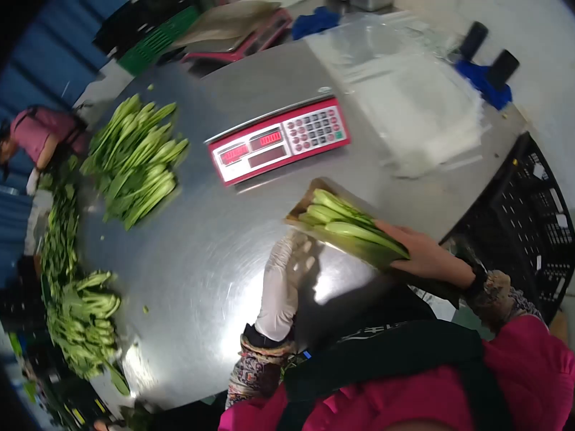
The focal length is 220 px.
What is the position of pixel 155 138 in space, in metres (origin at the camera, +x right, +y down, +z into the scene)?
(-0.388, -0.222, 0.530)

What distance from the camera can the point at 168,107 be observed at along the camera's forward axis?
0.583m

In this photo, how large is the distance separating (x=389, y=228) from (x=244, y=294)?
0.342 meters

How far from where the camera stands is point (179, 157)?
1.940ft

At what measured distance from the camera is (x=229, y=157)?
46.2 centimetres

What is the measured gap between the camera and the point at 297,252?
1.254 ft

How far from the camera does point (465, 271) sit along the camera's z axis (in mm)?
245

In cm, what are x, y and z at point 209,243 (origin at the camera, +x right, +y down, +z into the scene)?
(-19.6, 6.9, 52.7)

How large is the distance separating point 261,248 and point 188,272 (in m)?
0.211

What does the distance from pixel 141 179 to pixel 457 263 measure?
2.445ft

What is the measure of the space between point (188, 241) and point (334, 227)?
0.385 metres

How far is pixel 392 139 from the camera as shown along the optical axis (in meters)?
0.443

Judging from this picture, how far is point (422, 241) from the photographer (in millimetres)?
296

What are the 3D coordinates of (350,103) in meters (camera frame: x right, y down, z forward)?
(0.153, -0.281, 0.480)

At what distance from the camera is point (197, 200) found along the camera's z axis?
566mm

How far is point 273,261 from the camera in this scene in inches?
12.50
